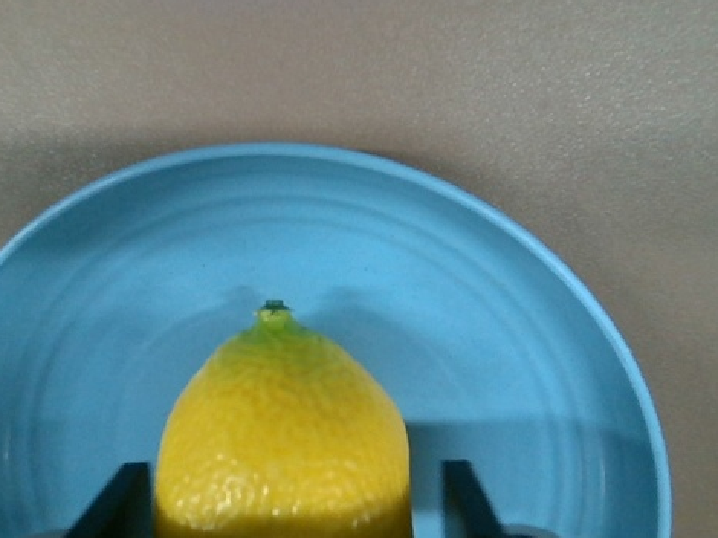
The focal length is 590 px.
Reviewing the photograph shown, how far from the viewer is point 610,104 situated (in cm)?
15.5

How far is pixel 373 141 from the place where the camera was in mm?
159

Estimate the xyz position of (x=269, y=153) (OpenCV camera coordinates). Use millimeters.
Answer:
(-21, -27, 137)

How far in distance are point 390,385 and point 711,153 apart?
0.10 m

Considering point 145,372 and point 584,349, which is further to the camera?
point 145,372

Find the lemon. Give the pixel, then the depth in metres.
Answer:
[284, 468], 0.113 metres

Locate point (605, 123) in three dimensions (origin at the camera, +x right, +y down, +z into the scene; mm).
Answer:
(64, -38, 156)

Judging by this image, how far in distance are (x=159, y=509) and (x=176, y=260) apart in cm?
6.5

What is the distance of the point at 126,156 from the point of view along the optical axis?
163mm

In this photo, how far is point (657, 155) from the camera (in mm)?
157

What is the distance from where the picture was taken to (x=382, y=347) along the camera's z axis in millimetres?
164

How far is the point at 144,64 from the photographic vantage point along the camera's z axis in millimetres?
157

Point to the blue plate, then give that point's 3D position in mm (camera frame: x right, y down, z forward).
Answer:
(45, 307), at (-85, 11, 157)

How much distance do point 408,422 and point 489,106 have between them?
89 millimetres

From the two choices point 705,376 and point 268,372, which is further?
point 705,376

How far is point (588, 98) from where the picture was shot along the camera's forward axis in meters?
0.15

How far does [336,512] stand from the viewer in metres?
0.11

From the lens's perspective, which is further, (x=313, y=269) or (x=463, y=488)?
(x=313, y=269)

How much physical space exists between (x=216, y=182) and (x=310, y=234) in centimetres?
2.8
